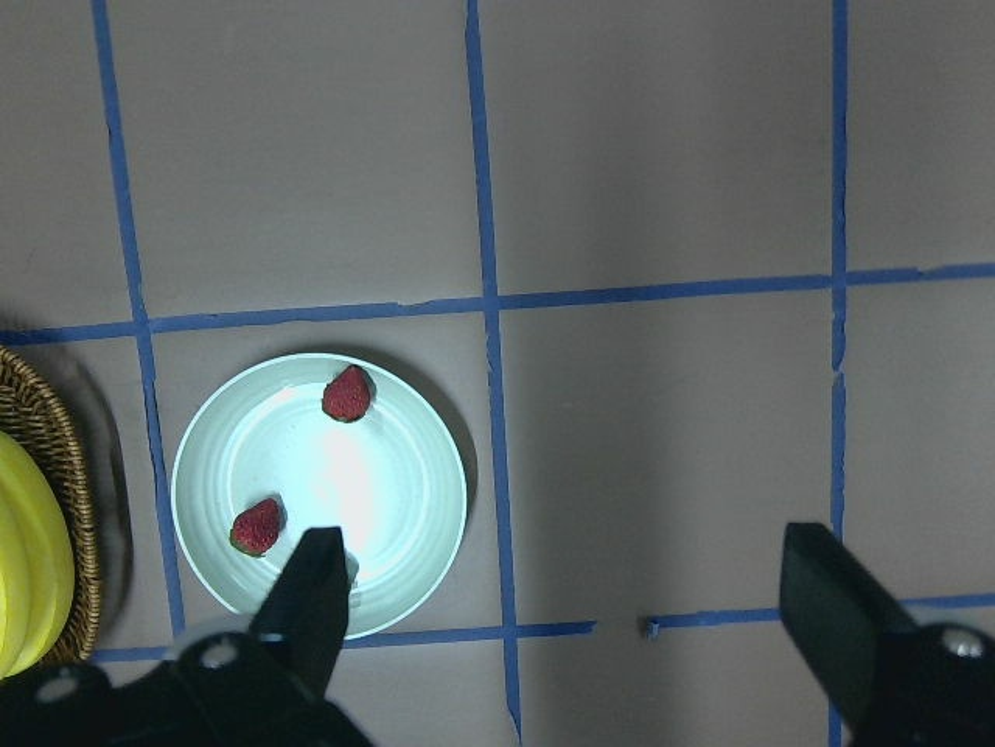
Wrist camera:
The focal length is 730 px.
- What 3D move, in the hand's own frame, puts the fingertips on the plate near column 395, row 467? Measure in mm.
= 98 left, 98 down and 327 forward
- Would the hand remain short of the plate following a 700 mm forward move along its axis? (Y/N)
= N
